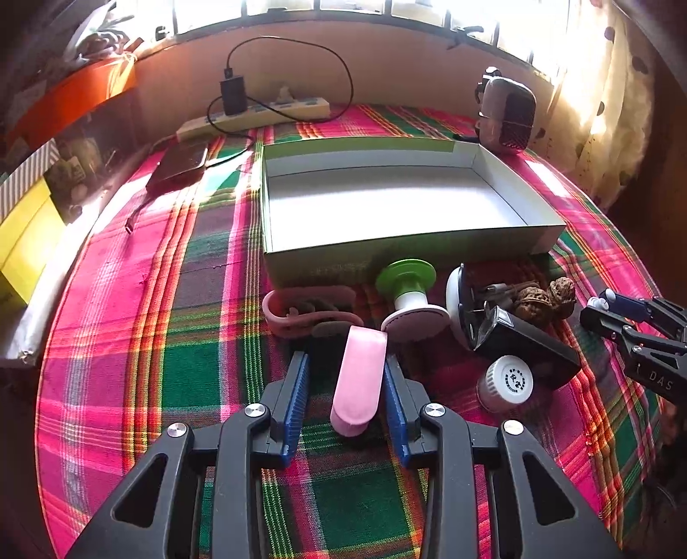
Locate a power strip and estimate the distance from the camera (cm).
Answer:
(258,114), 33.0 cm

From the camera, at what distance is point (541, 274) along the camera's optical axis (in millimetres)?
173

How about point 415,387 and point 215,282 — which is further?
point 215,282

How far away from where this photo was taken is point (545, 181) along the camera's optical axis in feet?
0.985

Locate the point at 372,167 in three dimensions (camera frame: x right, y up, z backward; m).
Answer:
(0.029, 0.126, -0.245)

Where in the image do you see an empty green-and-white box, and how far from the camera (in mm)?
(387, 254), 142 mm

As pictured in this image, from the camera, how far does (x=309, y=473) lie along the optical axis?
0.315ft

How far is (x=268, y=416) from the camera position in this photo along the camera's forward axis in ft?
0.250

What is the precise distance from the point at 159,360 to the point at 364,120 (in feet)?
1.410

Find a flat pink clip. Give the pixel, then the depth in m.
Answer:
(359,379), 0.101 m

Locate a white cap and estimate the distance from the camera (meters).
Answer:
[509, 383], 0.103 meters

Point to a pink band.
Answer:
[307, 310]

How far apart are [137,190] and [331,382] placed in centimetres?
32.0

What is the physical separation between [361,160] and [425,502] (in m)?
0.271

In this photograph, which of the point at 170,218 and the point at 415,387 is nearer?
the point at 415,387

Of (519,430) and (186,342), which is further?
(186,342)

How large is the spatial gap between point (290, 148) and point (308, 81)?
33.8 cm

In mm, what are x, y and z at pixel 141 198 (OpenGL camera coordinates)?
(-230, 107, -222)

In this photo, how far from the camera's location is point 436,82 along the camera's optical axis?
42.3cm

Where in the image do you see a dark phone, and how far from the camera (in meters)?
(178, 166), 0.240 meters

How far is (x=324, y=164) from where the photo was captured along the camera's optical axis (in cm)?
23.3

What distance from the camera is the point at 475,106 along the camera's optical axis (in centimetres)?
46.9

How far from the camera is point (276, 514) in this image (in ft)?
0.270
